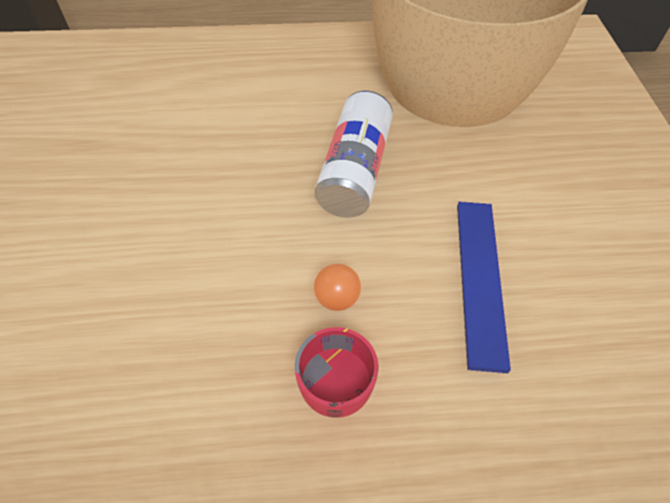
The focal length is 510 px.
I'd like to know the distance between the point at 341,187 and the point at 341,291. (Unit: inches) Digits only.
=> 4.0
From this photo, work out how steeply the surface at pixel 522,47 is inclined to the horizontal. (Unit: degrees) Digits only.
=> 88
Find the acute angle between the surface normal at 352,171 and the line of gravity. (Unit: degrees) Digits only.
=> 14
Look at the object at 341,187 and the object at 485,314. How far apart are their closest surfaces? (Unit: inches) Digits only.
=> 3.3
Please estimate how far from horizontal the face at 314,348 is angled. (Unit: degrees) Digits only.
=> 85
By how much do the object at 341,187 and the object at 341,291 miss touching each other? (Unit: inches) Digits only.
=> 2.6
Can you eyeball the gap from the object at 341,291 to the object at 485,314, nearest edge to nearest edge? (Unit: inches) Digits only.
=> 3.5
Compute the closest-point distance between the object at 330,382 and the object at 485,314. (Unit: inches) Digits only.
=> 3.0
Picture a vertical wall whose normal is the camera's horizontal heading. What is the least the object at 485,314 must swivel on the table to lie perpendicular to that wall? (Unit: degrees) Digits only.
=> 4
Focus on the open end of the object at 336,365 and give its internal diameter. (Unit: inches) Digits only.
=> 2.2
